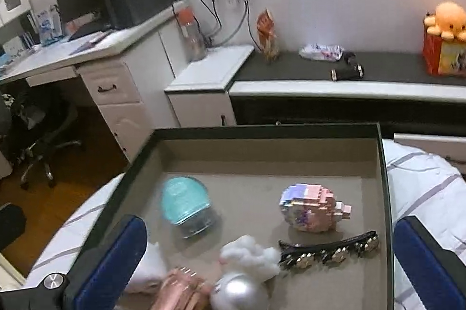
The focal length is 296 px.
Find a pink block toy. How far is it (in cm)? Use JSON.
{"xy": [312, 207], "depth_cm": 24.5}
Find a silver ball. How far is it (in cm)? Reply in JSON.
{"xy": [240, 298], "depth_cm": 19.5}
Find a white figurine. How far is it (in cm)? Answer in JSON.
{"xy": [250, 255], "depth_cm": 21.4}
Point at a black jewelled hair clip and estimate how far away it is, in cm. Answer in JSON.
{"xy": [328, 252], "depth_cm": 24.3}
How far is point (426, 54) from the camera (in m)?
1.059
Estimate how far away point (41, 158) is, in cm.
152.3
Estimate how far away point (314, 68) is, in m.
1.173
